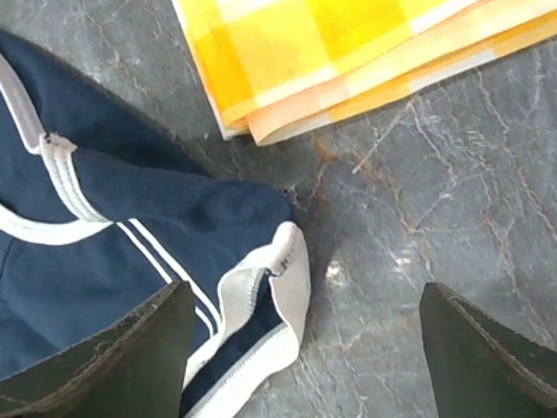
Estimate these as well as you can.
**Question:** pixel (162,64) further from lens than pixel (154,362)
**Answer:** yes

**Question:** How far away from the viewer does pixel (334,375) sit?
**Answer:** 0.199 meters

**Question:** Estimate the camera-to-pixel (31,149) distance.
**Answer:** 0.217 meters

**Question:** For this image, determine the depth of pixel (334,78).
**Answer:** 0.172 meters

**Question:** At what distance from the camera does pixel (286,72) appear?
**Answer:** 0.174 meters

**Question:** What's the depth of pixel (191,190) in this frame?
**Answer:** 0.168 meters

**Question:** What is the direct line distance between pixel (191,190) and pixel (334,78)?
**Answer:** 0.056 meters

